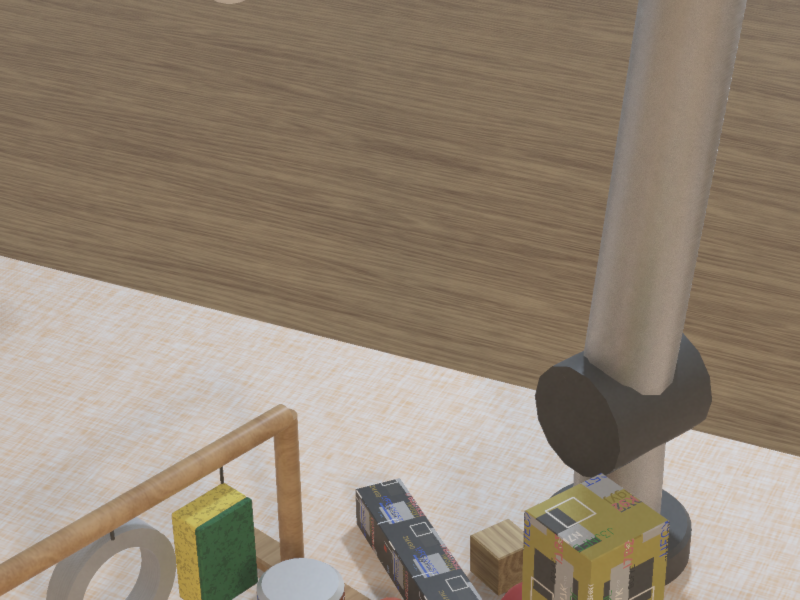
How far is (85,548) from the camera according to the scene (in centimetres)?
142.5

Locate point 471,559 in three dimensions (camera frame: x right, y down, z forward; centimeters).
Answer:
(6.1, 22.0, 160.8)

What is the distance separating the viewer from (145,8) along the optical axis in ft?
14.98

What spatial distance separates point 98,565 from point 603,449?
40.7cm

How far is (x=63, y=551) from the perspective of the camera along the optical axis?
137.9 cm

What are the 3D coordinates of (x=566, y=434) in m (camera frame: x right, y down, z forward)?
(0.136, 0.110, 1.544)

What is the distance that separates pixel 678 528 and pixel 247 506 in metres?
0.38

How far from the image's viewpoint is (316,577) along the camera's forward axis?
142.4cm

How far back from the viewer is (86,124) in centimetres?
402.6

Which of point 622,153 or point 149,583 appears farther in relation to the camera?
point 149,583

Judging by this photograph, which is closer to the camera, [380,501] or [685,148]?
[685,148]

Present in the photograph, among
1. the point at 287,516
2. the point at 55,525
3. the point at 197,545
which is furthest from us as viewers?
the point at 55,525

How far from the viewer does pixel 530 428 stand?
179.7 centimetres

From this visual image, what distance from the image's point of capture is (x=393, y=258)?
3524mm

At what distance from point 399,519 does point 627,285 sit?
313mm

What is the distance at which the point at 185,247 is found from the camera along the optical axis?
3.57 m

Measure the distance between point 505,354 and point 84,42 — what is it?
162.8cm
